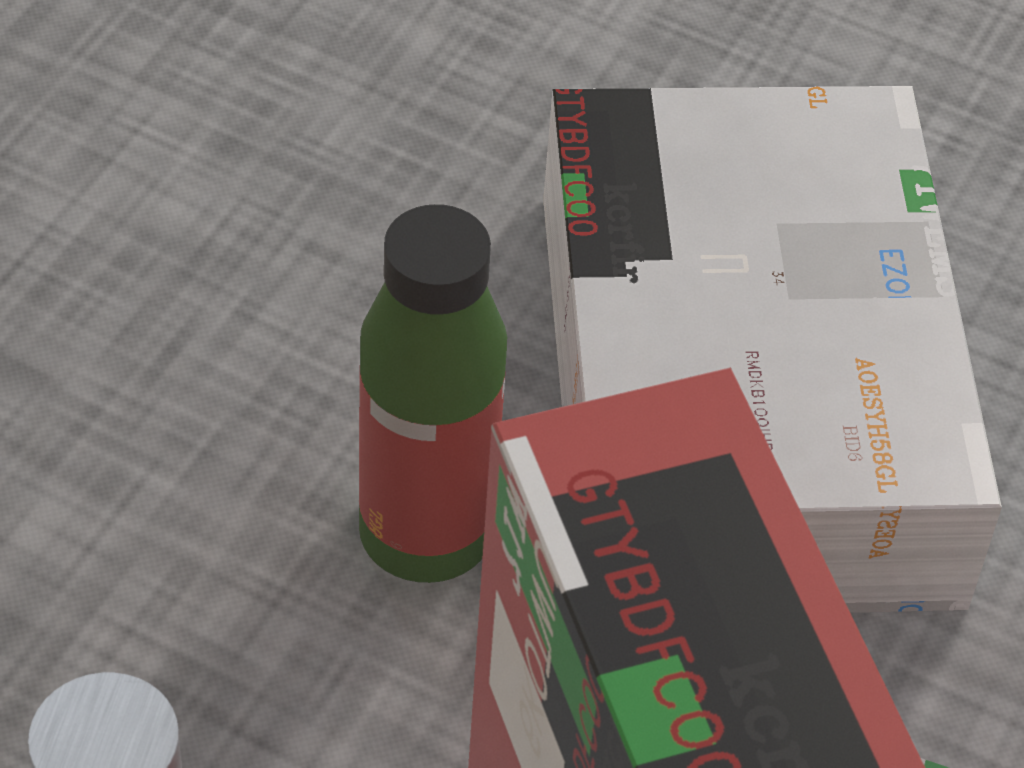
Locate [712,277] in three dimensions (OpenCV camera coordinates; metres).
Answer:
(0.064, -0.034, 0.856)

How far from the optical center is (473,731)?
0.723 meters

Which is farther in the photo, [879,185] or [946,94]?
[946,94]

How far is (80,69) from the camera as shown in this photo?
0.980 m

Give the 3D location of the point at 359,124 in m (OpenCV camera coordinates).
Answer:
(-0.055, -0.094, 0.969)

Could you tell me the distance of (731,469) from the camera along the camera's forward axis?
614mm

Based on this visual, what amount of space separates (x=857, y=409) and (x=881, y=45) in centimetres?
22.9

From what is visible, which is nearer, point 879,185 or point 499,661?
point 499,661

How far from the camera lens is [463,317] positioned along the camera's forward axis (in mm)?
760

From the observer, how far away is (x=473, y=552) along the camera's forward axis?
844 millimetres

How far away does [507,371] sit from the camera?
0.902 m

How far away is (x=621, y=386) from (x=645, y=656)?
9.94 inches

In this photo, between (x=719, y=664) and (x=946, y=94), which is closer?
(x=719, y=664)

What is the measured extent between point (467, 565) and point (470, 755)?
0.397 feet

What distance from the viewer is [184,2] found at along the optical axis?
1.004 meters

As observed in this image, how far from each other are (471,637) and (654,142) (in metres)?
0.179

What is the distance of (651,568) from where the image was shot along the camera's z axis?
1.954ft

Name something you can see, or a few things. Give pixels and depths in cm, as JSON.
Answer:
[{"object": "box", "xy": [787, 299], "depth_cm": 85.2}]
